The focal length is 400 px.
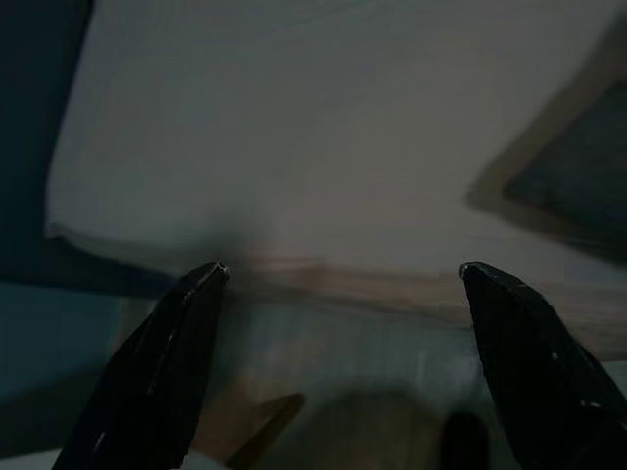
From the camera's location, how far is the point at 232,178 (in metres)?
0.348

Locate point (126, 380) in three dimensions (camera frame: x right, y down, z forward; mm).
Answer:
(-33, 25, 68)

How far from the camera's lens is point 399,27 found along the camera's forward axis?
1.106 ft

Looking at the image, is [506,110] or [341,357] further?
[341,357]

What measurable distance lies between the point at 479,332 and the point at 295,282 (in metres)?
0.245

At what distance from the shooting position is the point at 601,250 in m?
0.251

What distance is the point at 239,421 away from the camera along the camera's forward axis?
924mm

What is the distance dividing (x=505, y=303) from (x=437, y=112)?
0.819 feet

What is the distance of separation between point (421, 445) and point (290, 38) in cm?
82.5

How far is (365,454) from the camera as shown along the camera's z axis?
2.802 feet

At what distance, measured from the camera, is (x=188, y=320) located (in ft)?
0.271

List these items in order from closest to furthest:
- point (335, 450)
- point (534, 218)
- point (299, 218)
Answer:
1. point (534, 218)
2. point (299, 218)
3. point (335, 450)

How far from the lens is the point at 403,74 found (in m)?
0.324

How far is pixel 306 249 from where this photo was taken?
31.7cm

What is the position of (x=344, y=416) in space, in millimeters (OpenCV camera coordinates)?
(62, 411, 886)

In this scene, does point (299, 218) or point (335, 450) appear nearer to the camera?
point (299, 218)

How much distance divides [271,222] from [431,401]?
2.312 ft

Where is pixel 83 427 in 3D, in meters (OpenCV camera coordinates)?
(-0.037, 0.031, 0.062)

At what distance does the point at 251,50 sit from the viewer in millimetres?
378

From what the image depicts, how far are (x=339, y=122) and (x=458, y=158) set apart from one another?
3.93 inches

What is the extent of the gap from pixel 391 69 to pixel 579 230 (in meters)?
0.188

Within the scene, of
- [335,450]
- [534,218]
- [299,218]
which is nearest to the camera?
[534,218]
